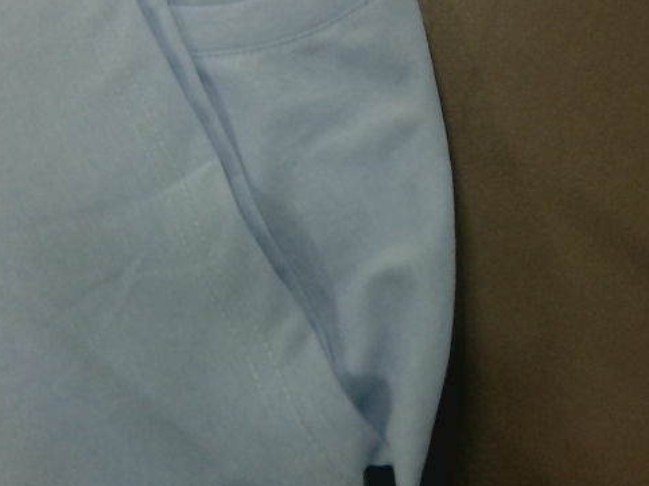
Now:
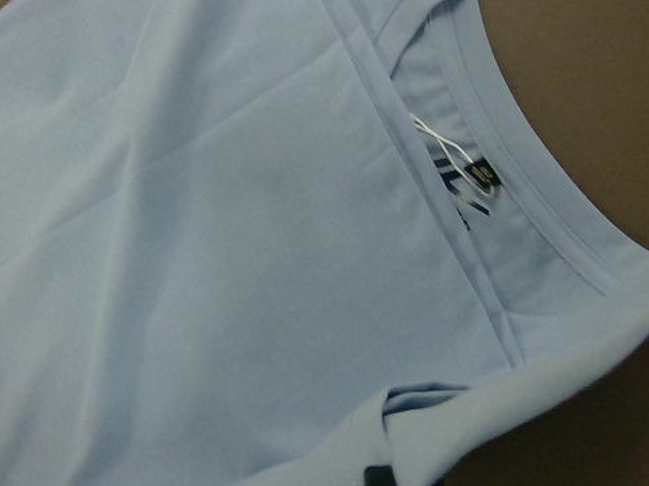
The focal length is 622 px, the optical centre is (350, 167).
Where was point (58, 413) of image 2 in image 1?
out of view
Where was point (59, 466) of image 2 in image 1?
out of view
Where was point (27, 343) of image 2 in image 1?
out of view
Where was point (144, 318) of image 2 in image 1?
out of view
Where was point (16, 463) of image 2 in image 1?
out of view
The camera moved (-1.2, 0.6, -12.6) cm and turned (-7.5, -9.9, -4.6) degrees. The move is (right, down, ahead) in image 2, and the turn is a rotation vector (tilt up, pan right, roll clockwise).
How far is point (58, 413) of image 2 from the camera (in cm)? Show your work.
Same point in image 1: out of view, so can't triangulate
Estimated depth ≈ 35.1 cm
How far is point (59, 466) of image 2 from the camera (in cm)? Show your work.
Same point in image 1: out of view, so can't triangulate
Estimated depth ≈ 34.7 cm
